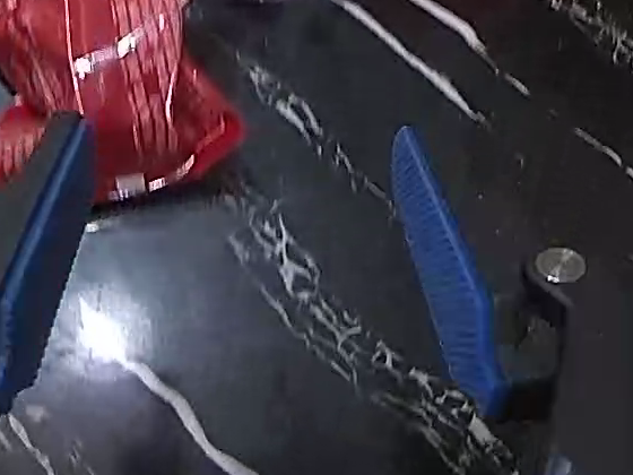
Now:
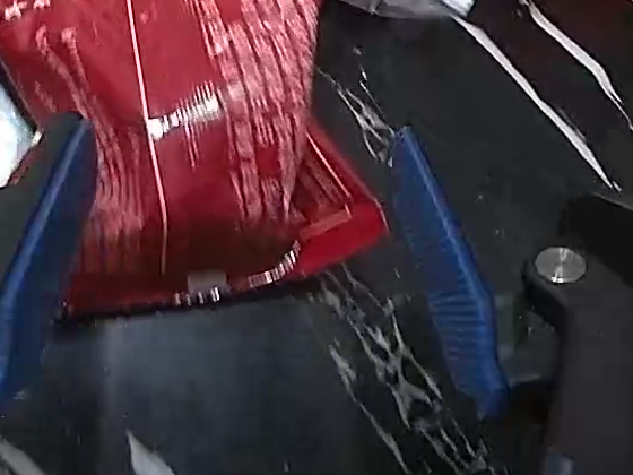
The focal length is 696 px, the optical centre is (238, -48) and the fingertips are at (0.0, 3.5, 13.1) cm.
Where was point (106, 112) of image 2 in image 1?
[52, 66]
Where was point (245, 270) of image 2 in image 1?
[154, 170]
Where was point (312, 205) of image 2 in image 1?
[193, 118]
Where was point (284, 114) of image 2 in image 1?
[160, 53]
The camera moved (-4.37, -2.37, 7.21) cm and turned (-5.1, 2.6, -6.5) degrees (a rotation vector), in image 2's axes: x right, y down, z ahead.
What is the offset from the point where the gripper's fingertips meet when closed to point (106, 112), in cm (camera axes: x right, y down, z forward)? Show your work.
Match in image 1: (52, 66)
Lens distortion: small
Without the rotation = (52, 66) rotated by (5.1, -2.6, 6.5) degrees = (11, -19)
Shift in y = -19 - 112 = -131 px
Pixels from centre = -19 - (-48) = 29 px
Depth = (focal length · move down - pixels from centre · move ahead) / shift = (696 · (-2.37) - 29 · 7.21) / (-131) = (-1649.52 - 209.09) / (-131) = -1858.61 / (-131) = 14.2 cm
Right of the camera ≈ -2.8 cm
Down from the camera ≈ 3.4 cm
Offset = (right, down, depth) - fingertips = (-2.8, 3.4, 14.2) - (0.0, 3.5, 13.1) = (-2.8, -0.1, 1.1) cm
Would closing now pinch that exact spot? maybe
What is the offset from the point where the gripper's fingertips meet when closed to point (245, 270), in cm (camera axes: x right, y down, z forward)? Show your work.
Match in image 1: (154, 170)
Lens distortion: too large to triangulate
Depth ≈ 13.9 cm
Right of the camera ≈ 0.2 cm
Down from the camera ≈ 6.9 cm
Offset = (right, down, depth) - fingertips = (0.2, 6.9, 13.9) - (0.0, 3.5, 13.1) = (0.2, 3.4, 0.8) cm
Would closing now pinch that exact spot? no
